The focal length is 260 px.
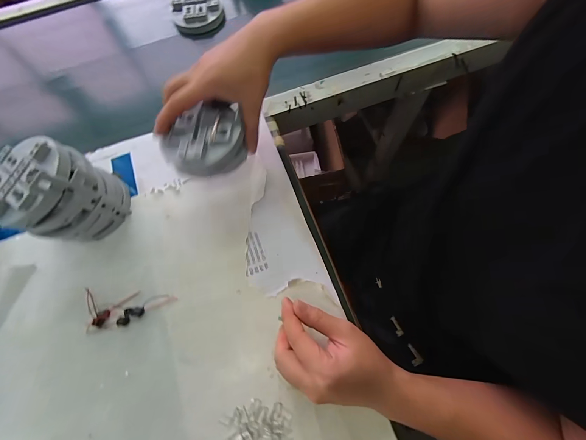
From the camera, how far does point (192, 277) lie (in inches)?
13.76

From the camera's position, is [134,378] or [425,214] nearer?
[134,378]

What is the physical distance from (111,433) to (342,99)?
562 mm

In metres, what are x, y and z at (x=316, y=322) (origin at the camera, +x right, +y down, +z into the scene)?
(0.024, 0.107, 0.271)

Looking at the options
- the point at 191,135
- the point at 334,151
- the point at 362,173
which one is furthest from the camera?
the point at 362,173

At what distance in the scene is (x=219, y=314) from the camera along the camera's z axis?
1.086 feet

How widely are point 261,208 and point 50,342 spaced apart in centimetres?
31.1

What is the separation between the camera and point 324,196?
86.3cm

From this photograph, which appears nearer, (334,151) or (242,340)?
(242,340)

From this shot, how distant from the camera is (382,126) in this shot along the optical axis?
71.1cm

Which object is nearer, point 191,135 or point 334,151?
point 191,135

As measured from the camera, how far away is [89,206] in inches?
12.30

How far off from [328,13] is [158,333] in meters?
0.443

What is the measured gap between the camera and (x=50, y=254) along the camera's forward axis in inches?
14.26

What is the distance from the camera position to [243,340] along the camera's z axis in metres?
0.320

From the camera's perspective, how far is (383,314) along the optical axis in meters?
0.463

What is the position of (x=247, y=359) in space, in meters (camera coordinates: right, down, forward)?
(-0.055, 0.169, 0.314)

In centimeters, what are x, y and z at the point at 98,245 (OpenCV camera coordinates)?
(-27.3, 3.6, 36.5)

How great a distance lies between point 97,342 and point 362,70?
0.561m

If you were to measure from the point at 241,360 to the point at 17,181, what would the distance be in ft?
1.025

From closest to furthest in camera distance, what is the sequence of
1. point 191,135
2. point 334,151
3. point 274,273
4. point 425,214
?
point 191,135 → point 274,273 → point 425,214 → point 334,151

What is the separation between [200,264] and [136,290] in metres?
0.087

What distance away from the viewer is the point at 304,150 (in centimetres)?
98.6
